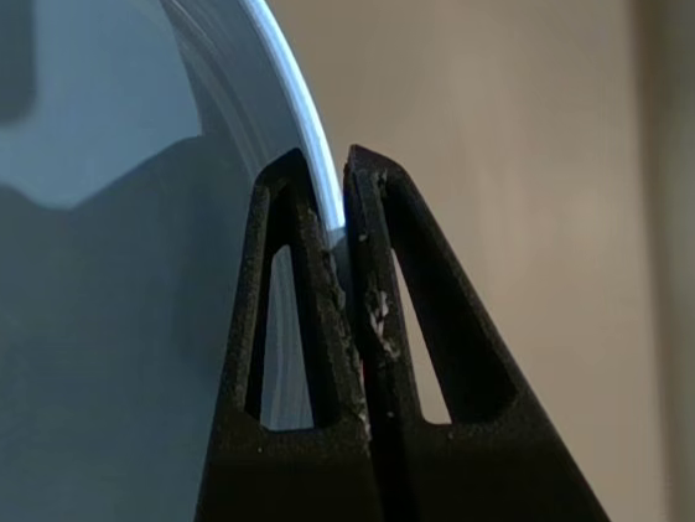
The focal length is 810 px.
Of the two, the spot at pixel (497,294) and the spot at pixel (568,72), the farther is the spot at pixel (497,294).
From where the picture was taken, the spot at pixel (374,19) is about 336 millimetres away.
Relative to the camera, the spot at pixel (560,301) sits at a depth of 331 millimetres.
